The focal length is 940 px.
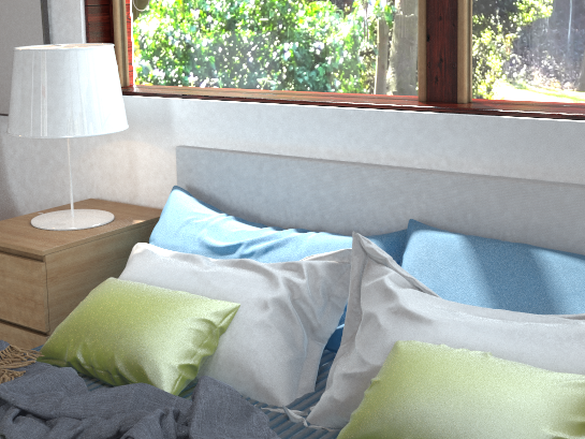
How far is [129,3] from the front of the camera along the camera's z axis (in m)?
3.38

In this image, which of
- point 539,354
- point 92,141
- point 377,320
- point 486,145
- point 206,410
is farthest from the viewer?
point 92,141

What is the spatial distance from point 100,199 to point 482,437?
2041 millimetres

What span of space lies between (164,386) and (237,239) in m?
0.66

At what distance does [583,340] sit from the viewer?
6.46ft

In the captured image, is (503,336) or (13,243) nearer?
(503,336)

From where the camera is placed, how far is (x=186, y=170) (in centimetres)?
315

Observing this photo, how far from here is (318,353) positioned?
2372 mm

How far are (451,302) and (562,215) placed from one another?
0.46 meters

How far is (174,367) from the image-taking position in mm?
2222

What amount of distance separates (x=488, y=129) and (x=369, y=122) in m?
0.36

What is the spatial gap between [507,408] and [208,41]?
182 cm

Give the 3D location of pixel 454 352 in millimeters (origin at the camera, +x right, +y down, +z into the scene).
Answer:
(322, 264, 1970)

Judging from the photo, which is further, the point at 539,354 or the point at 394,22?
the point at 394,22

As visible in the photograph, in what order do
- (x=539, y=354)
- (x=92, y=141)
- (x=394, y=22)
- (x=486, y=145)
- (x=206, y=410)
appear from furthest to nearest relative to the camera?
(x=92, y=141), (x=394, y=22), (x=486, y=145), (x=539, y=354), (x=206, y=410)

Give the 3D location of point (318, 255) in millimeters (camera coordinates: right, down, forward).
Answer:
(64, 92, 2458)

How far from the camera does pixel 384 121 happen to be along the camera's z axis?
2727 millimetres

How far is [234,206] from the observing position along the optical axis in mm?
3060

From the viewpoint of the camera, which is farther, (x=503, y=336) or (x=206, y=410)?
(x=503, y=336)

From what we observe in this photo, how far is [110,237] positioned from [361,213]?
2.65 feet

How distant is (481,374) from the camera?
6.19ft

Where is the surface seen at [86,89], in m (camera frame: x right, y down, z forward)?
(-0.64, -0.40, 2.87)

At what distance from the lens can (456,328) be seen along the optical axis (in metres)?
2.05
